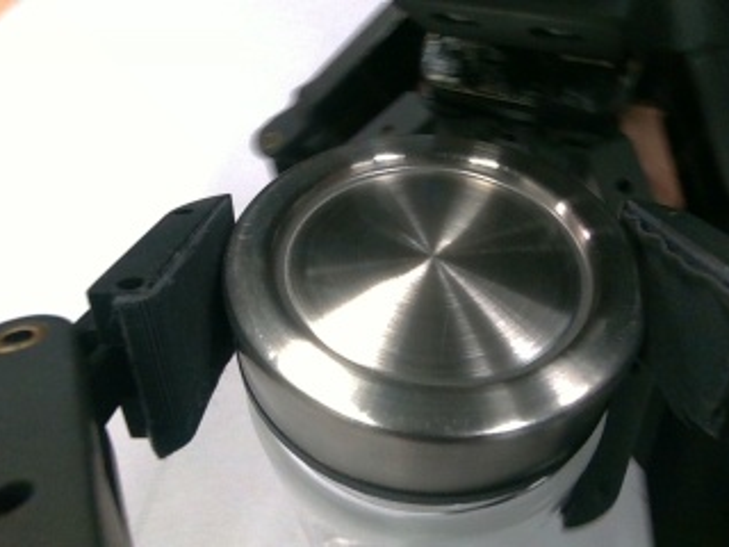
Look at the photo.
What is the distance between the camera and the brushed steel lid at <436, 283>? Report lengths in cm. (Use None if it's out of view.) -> The depth is 8.1 centimetres.
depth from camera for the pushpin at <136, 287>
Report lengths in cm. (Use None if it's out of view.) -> None
